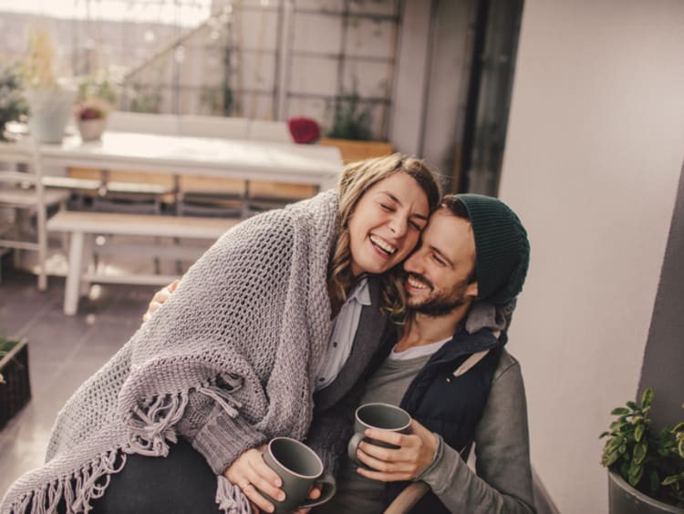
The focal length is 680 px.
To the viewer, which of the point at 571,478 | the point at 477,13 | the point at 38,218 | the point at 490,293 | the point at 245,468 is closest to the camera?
the point at 245,468

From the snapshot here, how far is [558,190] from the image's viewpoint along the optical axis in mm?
2316

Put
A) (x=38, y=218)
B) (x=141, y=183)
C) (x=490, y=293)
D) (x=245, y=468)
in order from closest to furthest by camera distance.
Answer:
(x=245, y=468)
(x=490, y=293)
(x=38, y=218)
(x=141, y=183)

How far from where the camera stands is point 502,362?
141 centimetres

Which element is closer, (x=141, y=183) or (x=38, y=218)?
(x=38, y=218)

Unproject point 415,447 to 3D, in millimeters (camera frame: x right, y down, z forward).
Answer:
(125, 325, 1151)

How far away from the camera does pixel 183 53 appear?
7.17 m

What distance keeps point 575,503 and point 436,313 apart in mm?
912

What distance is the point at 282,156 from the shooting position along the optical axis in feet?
14.3

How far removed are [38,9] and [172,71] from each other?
1.42 m

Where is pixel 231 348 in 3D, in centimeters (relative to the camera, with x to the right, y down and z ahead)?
(-20, 17, 124)

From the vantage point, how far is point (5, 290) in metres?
4.05

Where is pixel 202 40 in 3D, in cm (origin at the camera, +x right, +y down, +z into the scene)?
(-147, -229, 718)

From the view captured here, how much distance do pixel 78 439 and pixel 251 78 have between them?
6454 millimetres

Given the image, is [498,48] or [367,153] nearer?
[498,48]

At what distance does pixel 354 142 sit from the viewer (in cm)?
694

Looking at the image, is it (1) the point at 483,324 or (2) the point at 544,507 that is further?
(2) the point at 544,507

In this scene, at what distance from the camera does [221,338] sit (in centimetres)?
124

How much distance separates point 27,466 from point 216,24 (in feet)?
18.7

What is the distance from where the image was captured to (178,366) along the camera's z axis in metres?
1.22

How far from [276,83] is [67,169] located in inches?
94.1

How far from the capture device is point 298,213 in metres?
1.35

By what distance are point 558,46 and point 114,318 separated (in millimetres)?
2703
